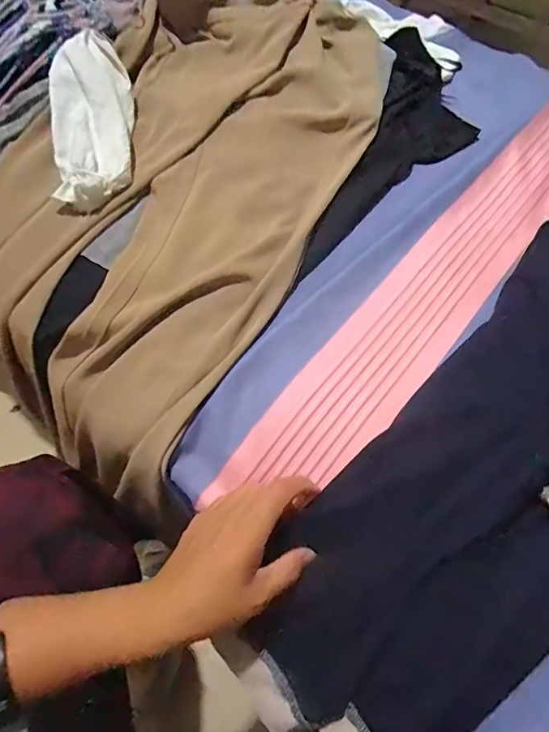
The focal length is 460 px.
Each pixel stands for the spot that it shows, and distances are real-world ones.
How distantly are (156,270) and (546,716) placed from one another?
1.659 ft

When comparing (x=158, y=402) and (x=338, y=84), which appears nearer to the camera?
(x=158, y=402)

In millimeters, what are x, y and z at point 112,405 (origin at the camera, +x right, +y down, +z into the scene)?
(-158, 39, 449)

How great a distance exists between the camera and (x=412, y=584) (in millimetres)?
369

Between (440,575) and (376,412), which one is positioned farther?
(376,412)

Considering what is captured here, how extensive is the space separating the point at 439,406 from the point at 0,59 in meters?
0.762

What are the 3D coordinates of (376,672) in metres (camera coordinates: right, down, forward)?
(0.078, 0.235, 0.353)

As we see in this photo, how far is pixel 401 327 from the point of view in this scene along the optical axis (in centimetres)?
46.7

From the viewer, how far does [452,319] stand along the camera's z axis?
475mm

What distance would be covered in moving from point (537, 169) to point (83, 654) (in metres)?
0.700

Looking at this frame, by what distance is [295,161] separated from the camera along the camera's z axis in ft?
1.887

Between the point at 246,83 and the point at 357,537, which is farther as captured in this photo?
the point at 246,83

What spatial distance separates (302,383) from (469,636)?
242 millimetres

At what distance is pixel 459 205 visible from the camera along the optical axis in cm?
55.7

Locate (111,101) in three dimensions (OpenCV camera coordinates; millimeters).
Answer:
(-212, -344, 597)

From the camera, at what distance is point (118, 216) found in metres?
0.530

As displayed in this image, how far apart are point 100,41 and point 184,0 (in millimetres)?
169

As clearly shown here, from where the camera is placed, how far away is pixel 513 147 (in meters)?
0.599

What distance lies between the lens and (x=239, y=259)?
489 millimetres

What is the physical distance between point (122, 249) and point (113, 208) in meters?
0.058

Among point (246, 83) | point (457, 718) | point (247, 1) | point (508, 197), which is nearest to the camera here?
point (457, 718)

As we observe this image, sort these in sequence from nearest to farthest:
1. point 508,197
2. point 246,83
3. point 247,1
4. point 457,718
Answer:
point 457,718
point 508,197
point 246,83
point 247,1

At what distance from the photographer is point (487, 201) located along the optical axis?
55.8 centimetres
